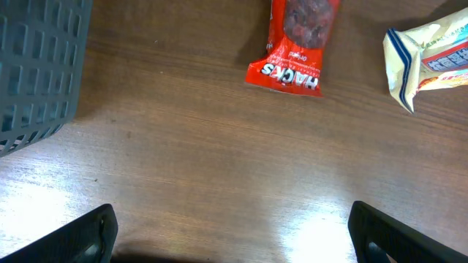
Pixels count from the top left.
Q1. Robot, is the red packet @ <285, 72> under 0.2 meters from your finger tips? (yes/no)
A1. No.

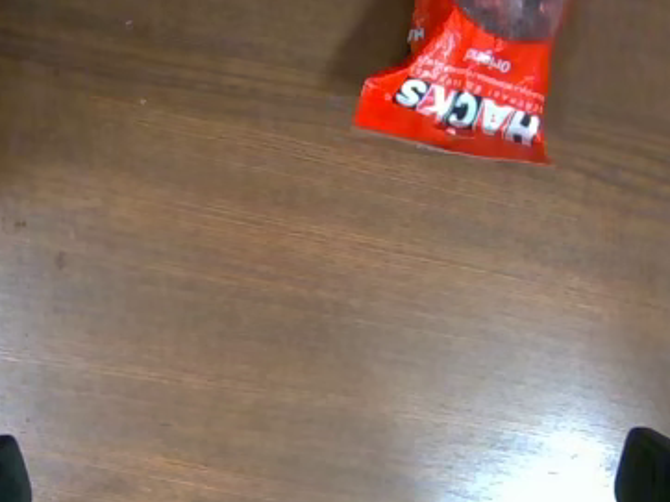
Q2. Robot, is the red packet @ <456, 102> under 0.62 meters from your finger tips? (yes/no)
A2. Yes.

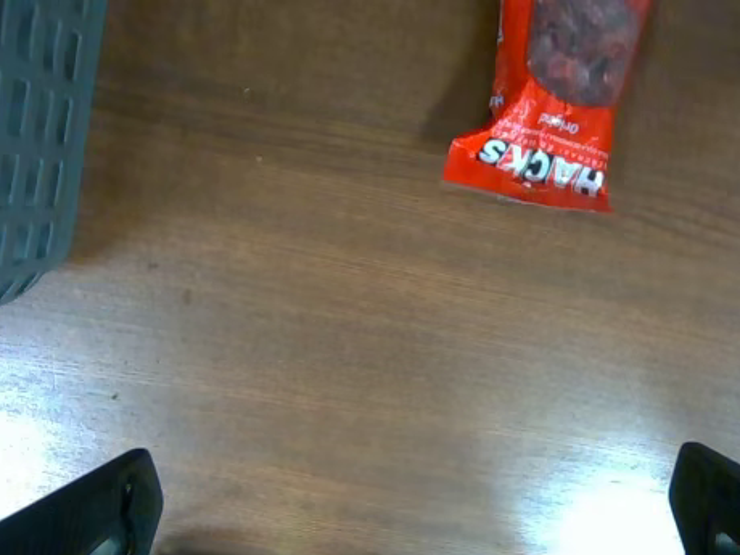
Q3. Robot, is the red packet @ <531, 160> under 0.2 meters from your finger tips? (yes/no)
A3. No.

